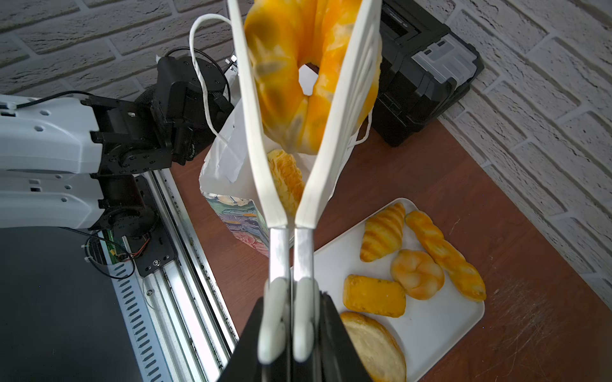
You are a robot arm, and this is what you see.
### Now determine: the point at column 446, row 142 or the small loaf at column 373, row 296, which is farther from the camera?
point at column 446, row 142

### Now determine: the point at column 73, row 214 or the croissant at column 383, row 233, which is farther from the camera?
croissant at column 383, row 233

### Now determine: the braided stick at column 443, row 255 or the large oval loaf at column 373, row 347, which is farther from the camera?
braided stick

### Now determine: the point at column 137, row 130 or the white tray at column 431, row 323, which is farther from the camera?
white tray at column 431, row 323

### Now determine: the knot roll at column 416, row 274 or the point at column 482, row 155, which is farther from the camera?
point at column 482, row 155

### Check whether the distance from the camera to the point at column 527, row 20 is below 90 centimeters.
yes

